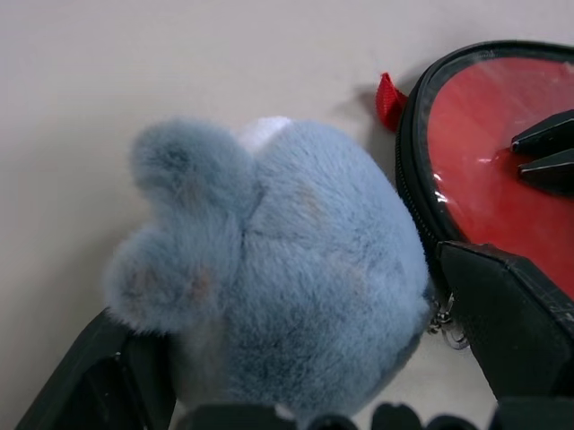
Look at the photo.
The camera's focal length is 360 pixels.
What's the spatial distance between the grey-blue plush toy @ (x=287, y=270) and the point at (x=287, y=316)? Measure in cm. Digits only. 0.8
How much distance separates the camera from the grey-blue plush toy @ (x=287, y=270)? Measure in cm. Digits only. 6.4
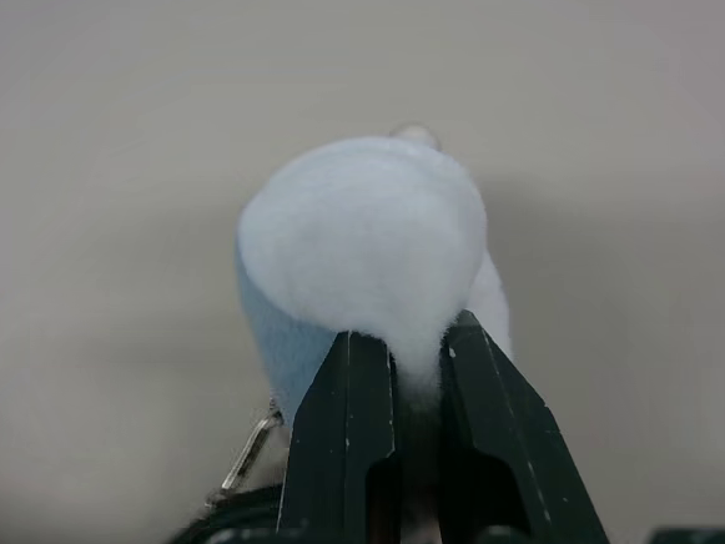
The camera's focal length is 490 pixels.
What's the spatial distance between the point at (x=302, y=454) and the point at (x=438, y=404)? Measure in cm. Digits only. 2.3
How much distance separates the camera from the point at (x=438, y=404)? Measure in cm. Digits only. 7.4
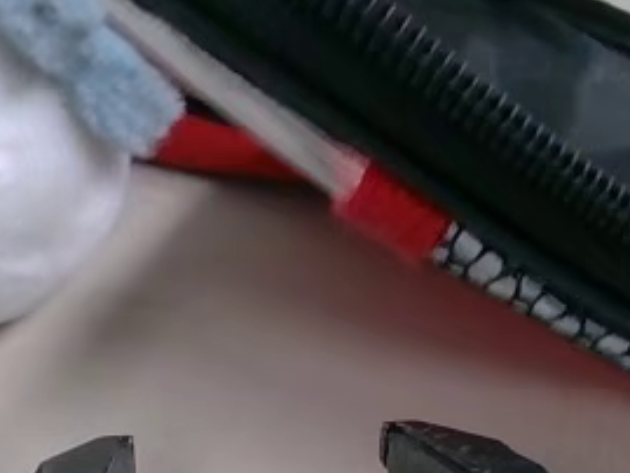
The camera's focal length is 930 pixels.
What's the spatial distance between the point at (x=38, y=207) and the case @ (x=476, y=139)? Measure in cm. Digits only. 6.3
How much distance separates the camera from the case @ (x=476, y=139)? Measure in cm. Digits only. 10.5
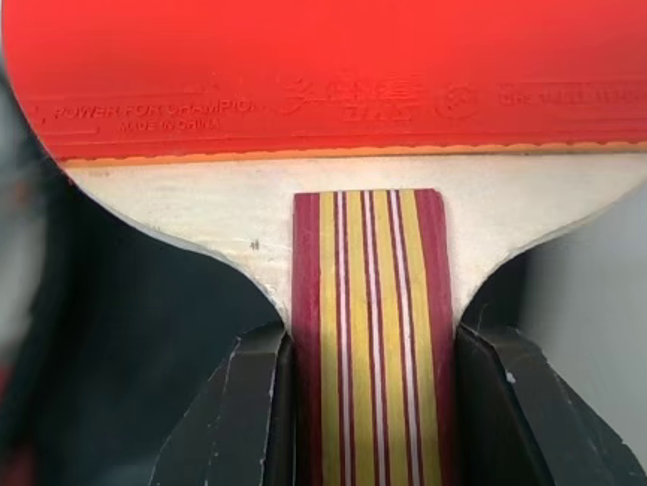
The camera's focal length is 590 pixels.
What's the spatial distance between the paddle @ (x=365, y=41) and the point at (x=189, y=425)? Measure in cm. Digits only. 7.0
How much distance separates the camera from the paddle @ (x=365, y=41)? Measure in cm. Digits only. 10.2
